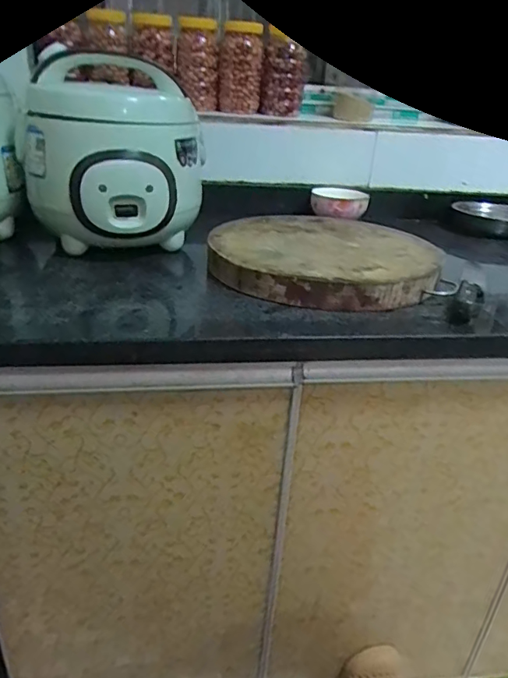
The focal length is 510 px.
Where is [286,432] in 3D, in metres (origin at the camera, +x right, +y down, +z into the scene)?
(0.041, 0.118, 0.643)

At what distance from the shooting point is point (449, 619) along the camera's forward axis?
0.916m

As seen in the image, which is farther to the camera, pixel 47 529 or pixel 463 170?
pixel 463 170

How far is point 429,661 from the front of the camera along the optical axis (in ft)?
3.029

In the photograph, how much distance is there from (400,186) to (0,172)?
2.413 ft

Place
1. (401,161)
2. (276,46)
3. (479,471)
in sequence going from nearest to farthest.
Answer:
(479,471) → (276,46) → (401,161)

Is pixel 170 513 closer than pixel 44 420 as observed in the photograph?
No

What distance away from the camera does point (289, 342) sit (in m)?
0.545

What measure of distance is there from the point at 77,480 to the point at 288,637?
0.473 m

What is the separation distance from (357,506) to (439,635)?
0.394 m

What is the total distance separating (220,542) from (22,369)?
1.222 ft

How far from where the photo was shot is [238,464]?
2.158 ft

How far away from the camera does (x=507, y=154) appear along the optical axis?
41.84 inches

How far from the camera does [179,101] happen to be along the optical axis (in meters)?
0.726

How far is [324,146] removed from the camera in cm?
97.6

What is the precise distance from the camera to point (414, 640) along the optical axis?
3.006ft

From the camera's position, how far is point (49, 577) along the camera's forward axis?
2.345 feet

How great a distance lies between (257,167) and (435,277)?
0.442m

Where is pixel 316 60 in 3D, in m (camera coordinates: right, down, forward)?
(0.119, -0.528, 0.967)

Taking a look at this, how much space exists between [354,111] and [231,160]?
28.8 cm

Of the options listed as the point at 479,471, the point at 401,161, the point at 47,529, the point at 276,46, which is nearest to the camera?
the point at 47,529

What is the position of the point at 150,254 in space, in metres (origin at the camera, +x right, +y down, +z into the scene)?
(-0.146, -0.120, 0.722)

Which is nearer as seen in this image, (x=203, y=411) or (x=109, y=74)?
(x=203, y=411)
